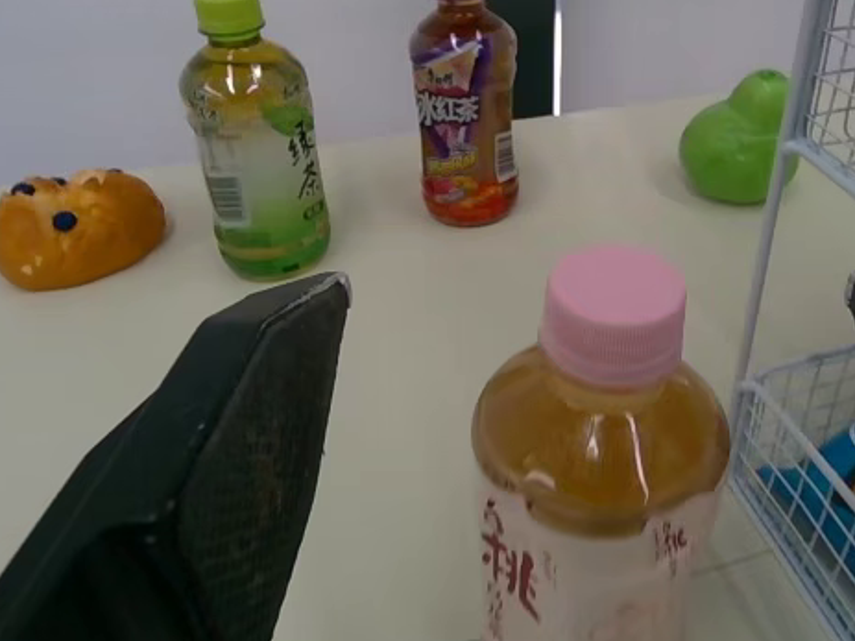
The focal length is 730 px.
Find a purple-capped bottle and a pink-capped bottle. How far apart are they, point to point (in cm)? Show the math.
Purple-capped bottle: at (460, 48), depth ≈ 40.3 cm
Pink-capped bottle: at (601, 436), depth ≈ 15.5 cm
Gap in the image plane ≈ 15.4 cm
Depth gap = 40.3 - 15.5 = 24.8 cm
Distance = √(gap in the image plane² + depth gap²) = √(15.4² + 24.8²) = 29.2 cm
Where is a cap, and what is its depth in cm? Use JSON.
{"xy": [614, 318], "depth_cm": 14.4}
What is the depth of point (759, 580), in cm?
25.8
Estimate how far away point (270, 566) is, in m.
0.07
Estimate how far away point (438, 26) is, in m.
0.41
